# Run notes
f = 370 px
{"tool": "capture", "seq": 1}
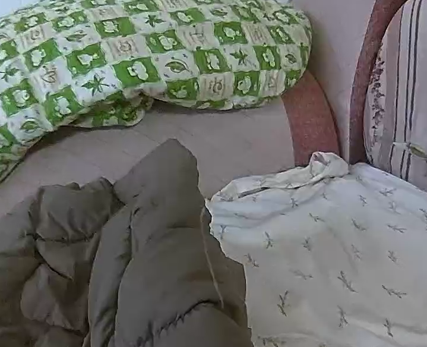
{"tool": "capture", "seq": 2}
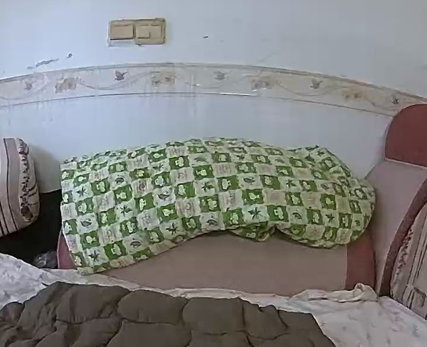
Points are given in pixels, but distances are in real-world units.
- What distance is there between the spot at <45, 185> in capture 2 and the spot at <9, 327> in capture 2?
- Around 721 mm.
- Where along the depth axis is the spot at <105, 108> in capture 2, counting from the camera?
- It's about 1101 mm away.
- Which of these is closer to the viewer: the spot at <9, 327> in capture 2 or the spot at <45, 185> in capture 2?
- the spot at <9, 327> in capture 2
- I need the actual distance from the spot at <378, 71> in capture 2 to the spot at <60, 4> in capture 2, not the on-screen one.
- Roughly 1073 mm in a straight line.
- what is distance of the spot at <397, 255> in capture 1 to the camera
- Roughly 379 mm from the viewpoint.
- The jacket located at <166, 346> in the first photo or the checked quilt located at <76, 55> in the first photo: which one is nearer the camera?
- That's the jacket.
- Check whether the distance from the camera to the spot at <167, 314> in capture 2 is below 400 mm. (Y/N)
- N
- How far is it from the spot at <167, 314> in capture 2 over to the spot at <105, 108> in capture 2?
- Somewhere around 785 mm.
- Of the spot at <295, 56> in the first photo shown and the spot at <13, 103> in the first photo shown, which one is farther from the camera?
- That's the spot at <295, 56> in the first photo shown.
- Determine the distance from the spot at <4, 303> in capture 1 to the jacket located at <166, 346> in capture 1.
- roughly 165 mm
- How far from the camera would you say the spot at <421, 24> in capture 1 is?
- Maybe 458 mm.
